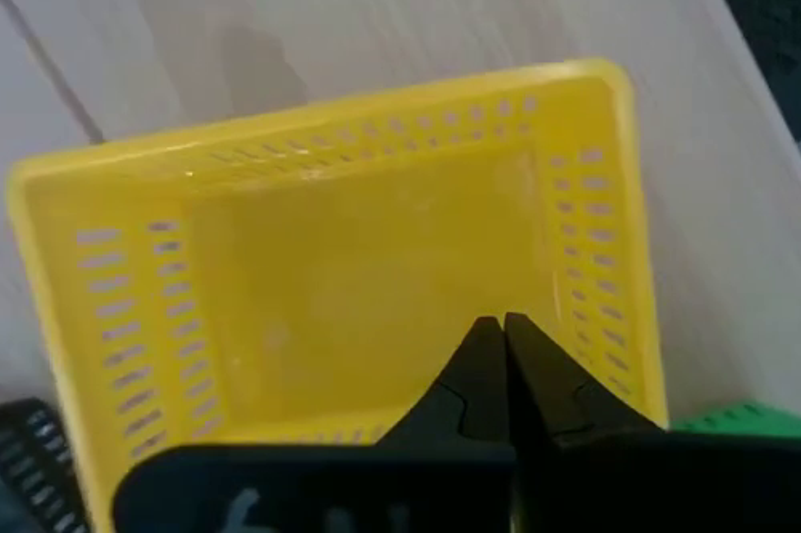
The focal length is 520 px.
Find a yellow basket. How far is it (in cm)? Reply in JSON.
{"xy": [338, 280], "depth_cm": 19.0}
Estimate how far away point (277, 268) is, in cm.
19.0
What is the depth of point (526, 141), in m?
0.177
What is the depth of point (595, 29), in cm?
16.9
